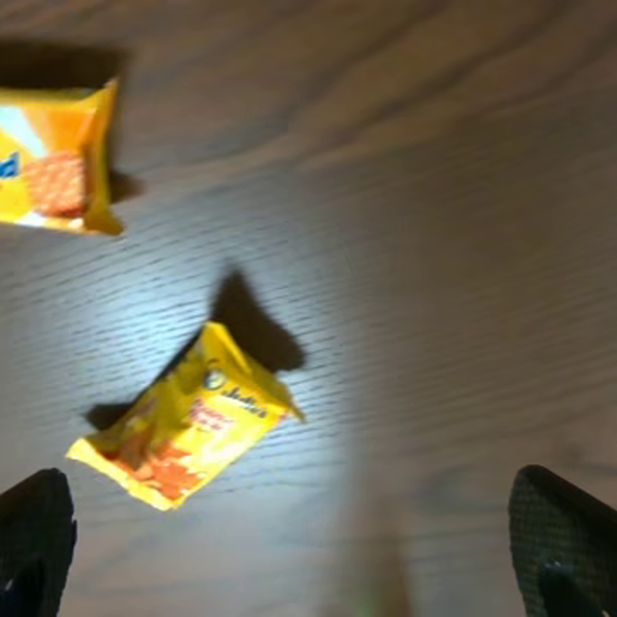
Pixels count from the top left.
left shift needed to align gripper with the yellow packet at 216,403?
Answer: yes
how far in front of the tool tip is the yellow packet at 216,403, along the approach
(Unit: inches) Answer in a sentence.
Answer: The forward offset of the yellow packet at 216,403 from the gripper's fingertips along the gripper's axis is 5.3 in.
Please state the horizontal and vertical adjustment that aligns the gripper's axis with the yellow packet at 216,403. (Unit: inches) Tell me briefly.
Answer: You'd move 1.2 in to the left and 2.8 in down.
